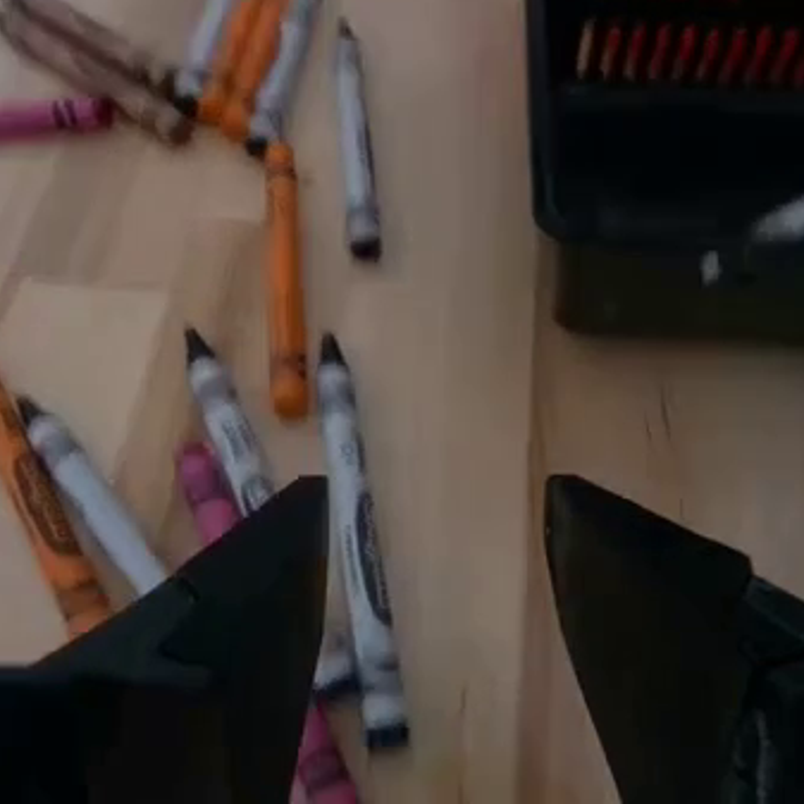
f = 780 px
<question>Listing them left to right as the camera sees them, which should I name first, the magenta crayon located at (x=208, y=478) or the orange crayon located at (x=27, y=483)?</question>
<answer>The orange crayon.</answer>
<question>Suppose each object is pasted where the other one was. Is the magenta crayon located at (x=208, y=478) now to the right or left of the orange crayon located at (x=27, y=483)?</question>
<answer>Left.</answer>
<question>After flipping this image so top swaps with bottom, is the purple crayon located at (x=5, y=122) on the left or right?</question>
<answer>Left.</answer>
